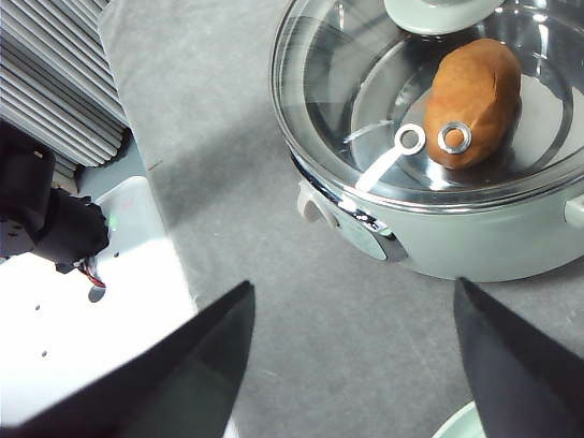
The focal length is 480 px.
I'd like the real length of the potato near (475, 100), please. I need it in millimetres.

90 millimetres.

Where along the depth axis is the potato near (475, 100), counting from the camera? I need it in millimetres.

300 millimetres.

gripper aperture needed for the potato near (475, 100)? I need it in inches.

2.4 inches.

